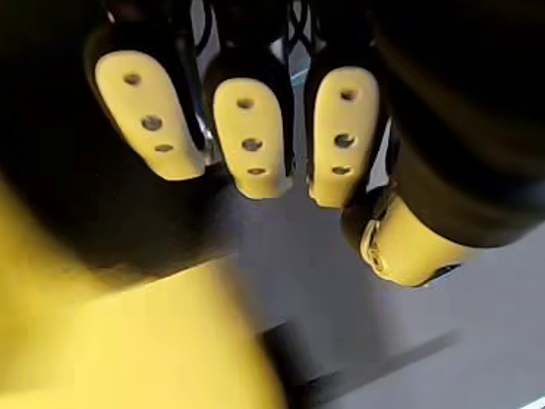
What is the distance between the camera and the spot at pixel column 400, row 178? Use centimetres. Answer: about 7.8 cm
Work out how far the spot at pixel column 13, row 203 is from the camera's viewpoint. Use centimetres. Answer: about 12.1 cm
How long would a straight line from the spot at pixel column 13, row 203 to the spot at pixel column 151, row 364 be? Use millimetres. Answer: about 61 mm
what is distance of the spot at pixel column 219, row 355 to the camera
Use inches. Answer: about 6.1 in
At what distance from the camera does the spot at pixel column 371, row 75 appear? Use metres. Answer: about 0.085 m
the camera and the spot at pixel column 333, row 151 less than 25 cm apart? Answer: yes
